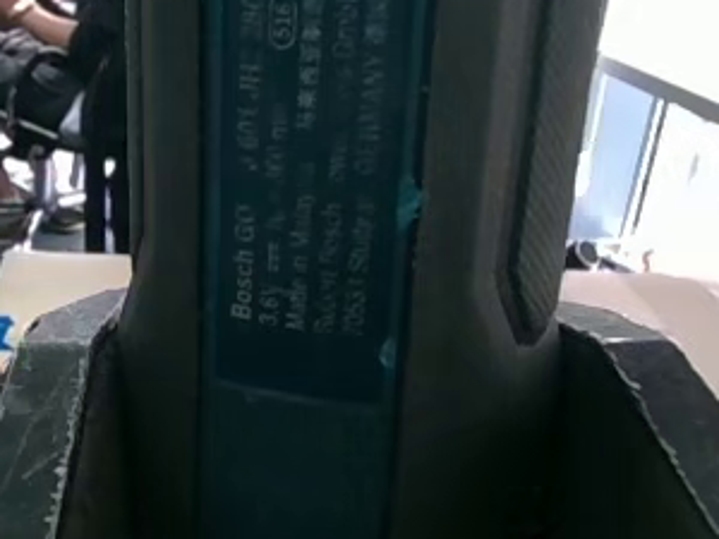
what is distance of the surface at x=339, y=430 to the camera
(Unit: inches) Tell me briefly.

2.8 in.

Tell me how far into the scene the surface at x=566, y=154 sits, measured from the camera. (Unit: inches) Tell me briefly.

Estimated at 2.7 in.

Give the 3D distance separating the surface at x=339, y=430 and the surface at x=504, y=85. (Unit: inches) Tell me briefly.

roughly 1.1 in

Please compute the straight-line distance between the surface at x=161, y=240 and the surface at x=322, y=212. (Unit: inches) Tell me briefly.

Roughly 0.5 in in a straight line.

